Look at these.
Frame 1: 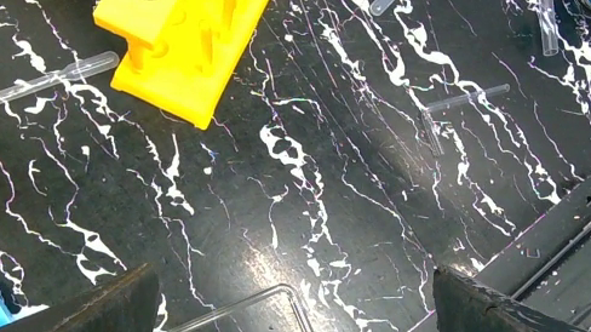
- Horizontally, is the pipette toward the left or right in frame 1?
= left
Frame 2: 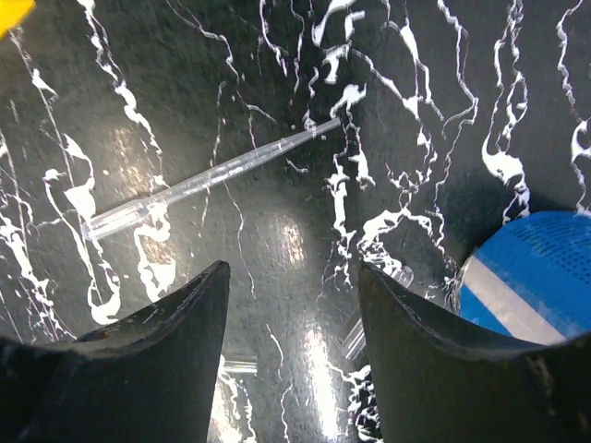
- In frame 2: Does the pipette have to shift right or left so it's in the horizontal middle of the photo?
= right
